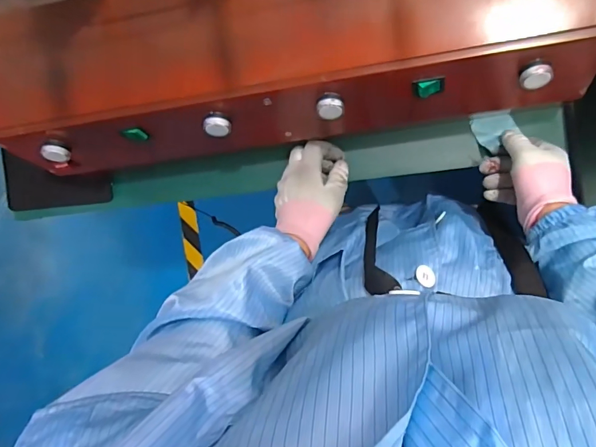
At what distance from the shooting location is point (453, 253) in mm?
390

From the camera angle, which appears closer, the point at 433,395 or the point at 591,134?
the point at 433,395

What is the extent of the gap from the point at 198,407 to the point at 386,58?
31.7 cm

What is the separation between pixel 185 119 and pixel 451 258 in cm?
31.1

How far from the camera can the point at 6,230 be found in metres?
1.621

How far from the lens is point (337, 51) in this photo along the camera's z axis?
385 mm

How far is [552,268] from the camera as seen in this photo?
374 mm

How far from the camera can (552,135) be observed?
0.473 metres

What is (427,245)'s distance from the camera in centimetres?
40.2

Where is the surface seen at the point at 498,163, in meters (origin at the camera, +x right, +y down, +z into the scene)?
(0.240, -0.072, 0.471)

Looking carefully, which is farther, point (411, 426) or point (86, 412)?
point (86, 412)

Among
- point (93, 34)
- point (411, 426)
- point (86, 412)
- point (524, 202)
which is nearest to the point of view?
point (411, 426)

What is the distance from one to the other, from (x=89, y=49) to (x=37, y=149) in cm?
13.6

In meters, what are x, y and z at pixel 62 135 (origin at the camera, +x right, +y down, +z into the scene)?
(-0.265, -0.103, 0.508)

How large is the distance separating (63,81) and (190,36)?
0.506ft

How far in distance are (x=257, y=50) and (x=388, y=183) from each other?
0.878 meters

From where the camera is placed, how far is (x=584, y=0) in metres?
0.322

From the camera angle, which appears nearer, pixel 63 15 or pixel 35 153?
pixel 63 15

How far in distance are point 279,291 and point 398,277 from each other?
0.125m

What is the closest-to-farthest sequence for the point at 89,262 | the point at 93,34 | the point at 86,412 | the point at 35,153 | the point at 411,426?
the point at 411,426 < the point at 86,412 < the point at 93,34 < the point at 35,153 < the point at 89,262

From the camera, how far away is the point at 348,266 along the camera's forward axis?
416 millimetres

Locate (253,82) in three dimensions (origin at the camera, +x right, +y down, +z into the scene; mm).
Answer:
(-42, -141, 413)

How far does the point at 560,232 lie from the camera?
1.182 ft
